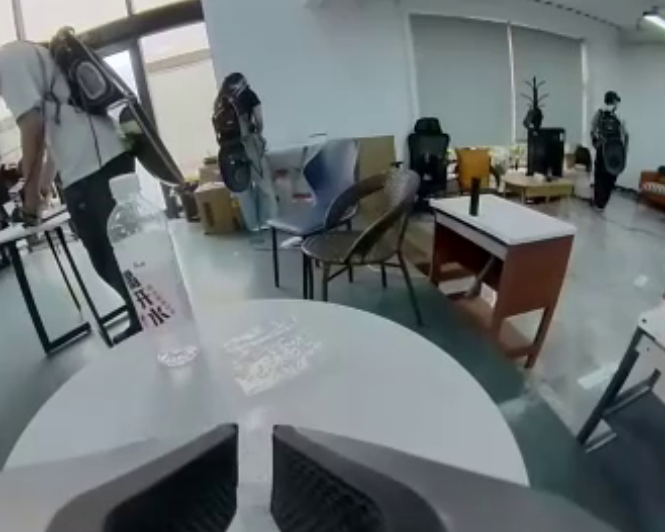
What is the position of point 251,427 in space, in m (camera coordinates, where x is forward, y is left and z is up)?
(0.263, 0.072, -0.156)

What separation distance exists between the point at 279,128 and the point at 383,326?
3.608 metres

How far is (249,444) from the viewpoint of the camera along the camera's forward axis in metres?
0.246

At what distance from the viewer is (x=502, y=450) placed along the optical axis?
24.0cm

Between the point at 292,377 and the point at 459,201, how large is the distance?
162.2 cm

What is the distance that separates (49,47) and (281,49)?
3045mm

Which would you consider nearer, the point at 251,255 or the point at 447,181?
the point at 251,255

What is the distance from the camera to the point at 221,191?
3030 mm

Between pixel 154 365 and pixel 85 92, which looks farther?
pixel 85 92

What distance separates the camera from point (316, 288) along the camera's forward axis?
193.0 centimetres

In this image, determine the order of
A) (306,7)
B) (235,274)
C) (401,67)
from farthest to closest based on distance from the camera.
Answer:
(401,67) > (306,7) > (235,274)

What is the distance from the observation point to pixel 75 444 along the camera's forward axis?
213 millimetres

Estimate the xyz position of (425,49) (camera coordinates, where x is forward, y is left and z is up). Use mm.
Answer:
(3619, -1323, 2796)

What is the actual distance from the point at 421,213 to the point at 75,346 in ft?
12.257

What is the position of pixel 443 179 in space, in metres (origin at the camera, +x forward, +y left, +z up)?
(3.875, -1.432, 1.095)

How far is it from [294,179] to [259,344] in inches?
128.16

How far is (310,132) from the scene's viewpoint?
360.4 cm

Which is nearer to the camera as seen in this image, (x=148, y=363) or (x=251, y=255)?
(x=148, y=363)

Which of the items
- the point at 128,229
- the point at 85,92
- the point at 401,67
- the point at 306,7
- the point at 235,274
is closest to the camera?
the point at 128,229

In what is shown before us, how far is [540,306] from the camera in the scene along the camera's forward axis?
1353 millimetres

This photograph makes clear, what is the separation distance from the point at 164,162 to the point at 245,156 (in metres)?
1.683

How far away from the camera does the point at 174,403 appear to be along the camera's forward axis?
0.281 m

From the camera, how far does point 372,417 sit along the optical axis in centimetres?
27.9
